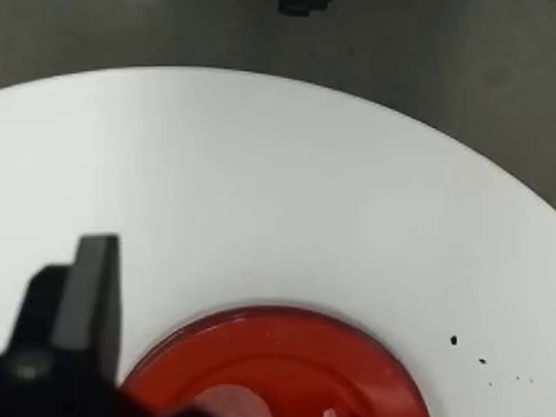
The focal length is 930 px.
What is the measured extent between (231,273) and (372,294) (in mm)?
111

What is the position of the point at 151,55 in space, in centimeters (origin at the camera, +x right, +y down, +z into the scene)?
(-20.1, -24.3, 145.0)

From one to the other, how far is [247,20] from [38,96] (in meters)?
0.817

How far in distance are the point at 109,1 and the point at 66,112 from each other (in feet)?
2.586

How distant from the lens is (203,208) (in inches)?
27.81

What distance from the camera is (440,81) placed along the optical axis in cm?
152.1

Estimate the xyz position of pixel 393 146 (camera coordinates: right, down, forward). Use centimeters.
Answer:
(8.6, -4.7, 71.0)

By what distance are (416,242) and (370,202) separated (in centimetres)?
4.8

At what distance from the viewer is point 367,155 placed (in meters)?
0.709

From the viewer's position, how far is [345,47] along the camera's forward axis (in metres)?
1.490

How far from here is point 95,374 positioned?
11.4 cm

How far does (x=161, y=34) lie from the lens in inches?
56.88

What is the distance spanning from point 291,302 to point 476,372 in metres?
0.156

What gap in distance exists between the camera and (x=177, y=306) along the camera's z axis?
719 millimetres

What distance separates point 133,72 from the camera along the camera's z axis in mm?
682

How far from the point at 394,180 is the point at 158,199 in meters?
0.179

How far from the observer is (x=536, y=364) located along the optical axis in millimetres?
754

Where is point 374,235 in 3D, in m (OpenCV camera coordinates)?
(0.072, 0.020, 0.722)
